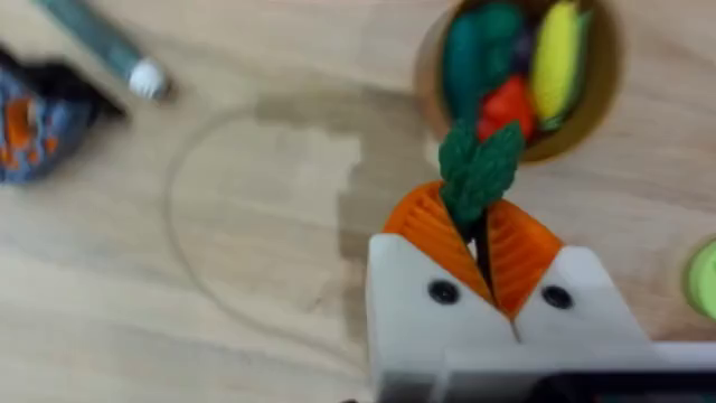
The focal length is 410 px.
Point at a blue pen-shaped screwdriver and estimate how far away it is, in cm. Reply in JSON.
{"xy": [135, 67], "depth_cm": 38.5}
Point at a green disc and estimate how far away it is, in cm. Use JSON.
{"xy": [702, 269], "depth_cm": 41.1}
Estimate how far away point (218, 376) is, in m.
0.398
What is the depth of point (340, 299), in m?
0.405
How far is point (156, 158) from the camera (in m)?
0.406
